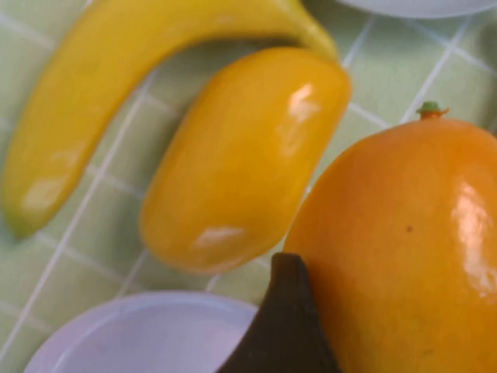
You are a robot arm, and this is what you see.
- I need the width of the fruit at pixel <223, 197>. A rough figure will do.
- Close to 7 centimeters.
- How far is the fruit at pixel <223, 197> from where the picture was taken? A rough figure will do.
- 21 centimeters.
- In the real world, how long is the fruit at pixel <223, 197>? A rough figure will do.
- Around 12 centimeters long.
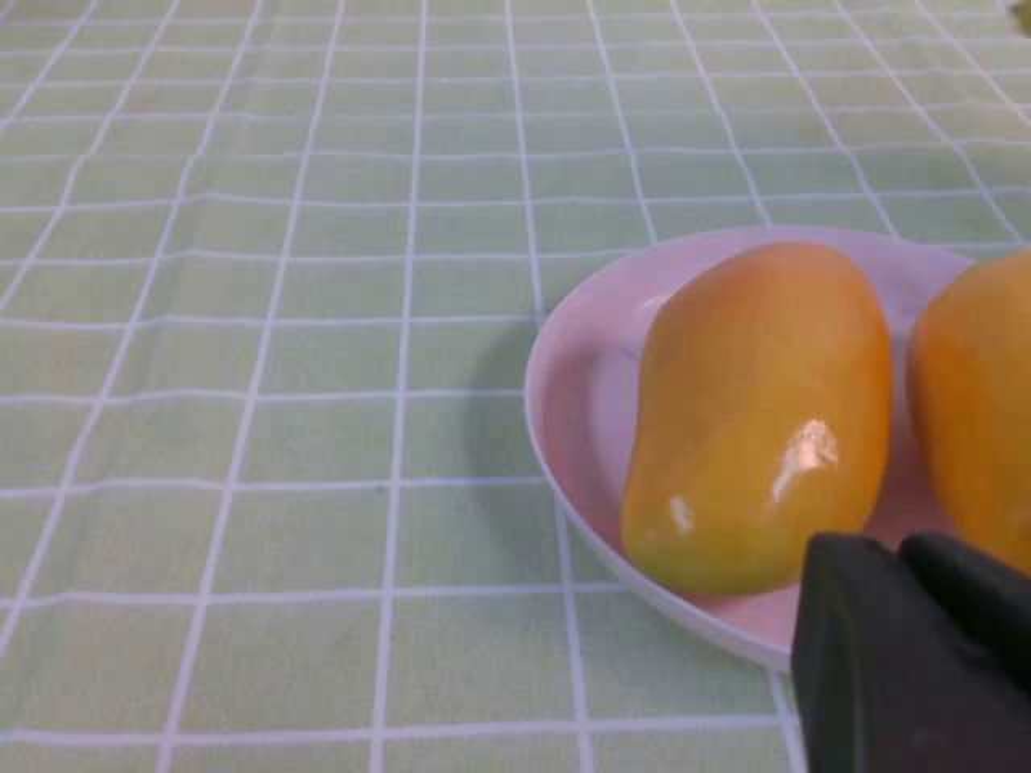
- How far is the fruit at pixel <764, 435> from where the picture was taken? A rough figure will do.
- 23 centimeters.
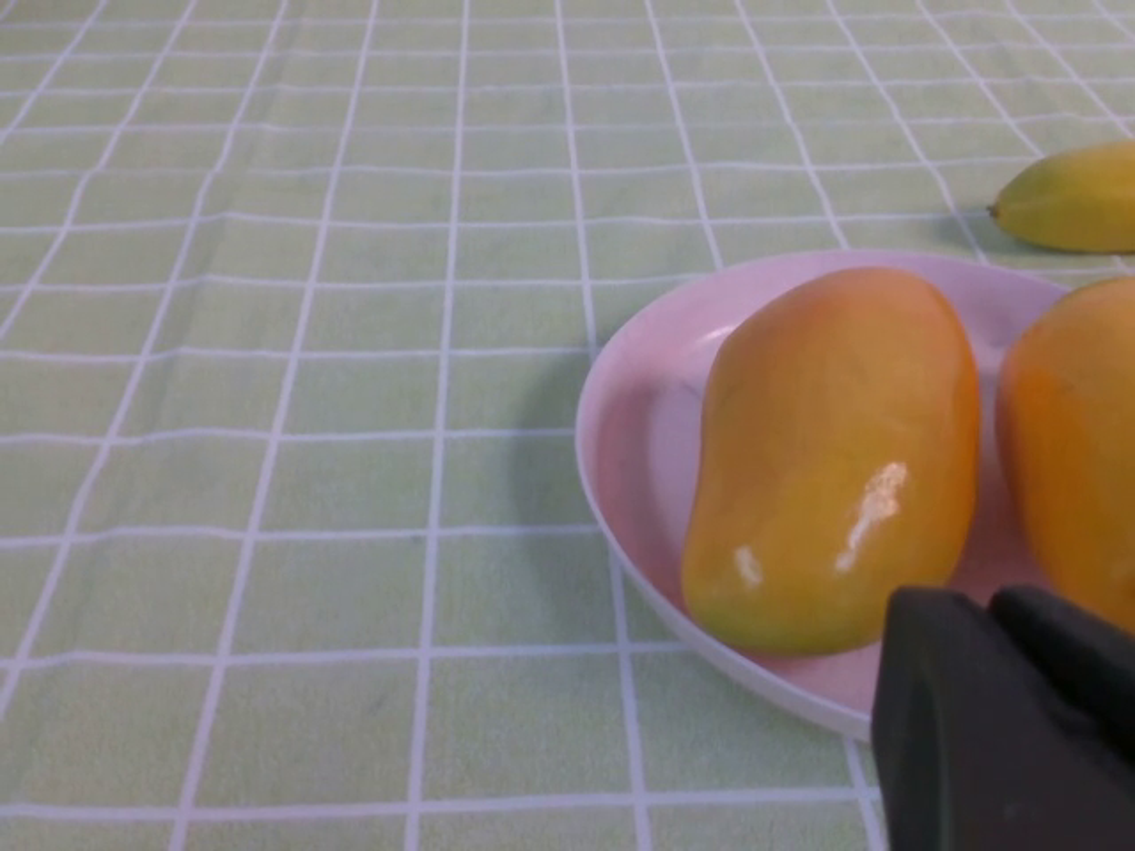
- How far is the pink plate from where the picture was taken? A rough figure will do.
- 33 centimeters.
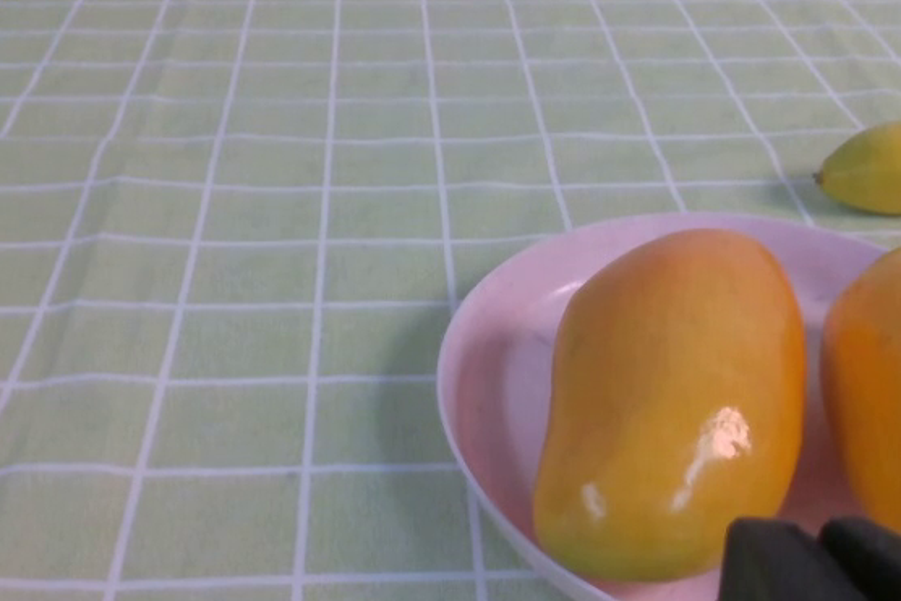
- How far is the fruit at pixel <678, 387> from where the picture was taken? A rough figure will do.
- 23 centimeters.
